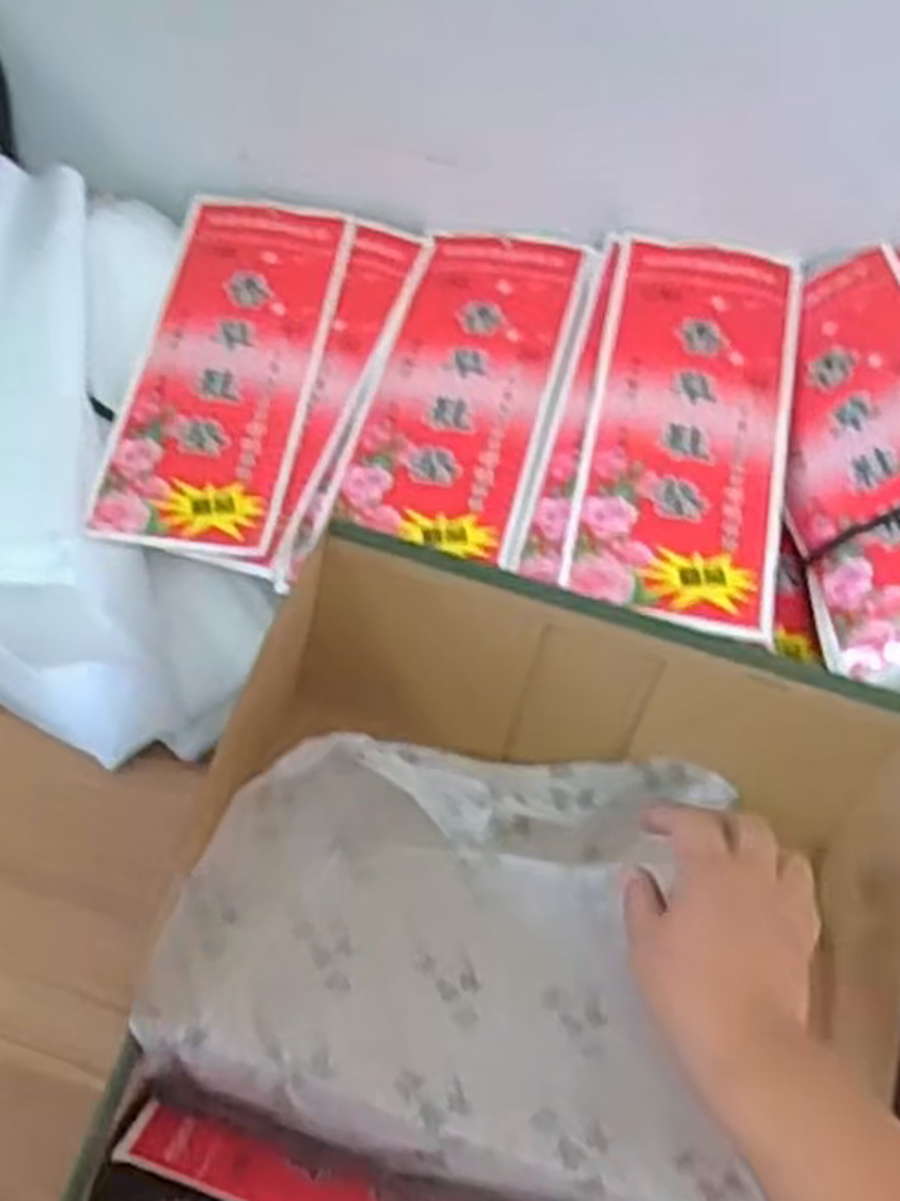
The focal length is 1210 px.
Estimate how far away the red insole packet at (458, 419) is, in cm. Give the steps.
Opposite edges: (505, 236), (413, 544)
Actual size ≈ 20.7 cm
Apparent size = sqrt((505 - 413)^2 + (544 - 236)^2) = 321 px
Depth = focal length * actual size / apparent size = 1210 * 20.7 / 321 = 78.0 cm
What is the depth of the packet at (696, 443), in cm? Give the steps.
Opposite edges: (722, 247), (665, 620)
Actual size ≈ 23.3 cm
Apparent size = sqrt((722 - 665)^2 + (620 - 247)^2) = 377 px
Depth = focal length * actual size / apparent size = 1210 * 23.3 / 377 = 74.8 cm
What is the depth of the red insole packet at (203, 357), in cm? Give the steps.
Opposite edges: (267, 203), (173, 550)
Actual size ≈ 23.9 cm
Apparent size = sqrt((267 - 173)^2 + (550 - 203)^2) = 360 px
Depth = focal length * actual size / apparent size = 1210 * 23.9 / 360 = 80.3 cm
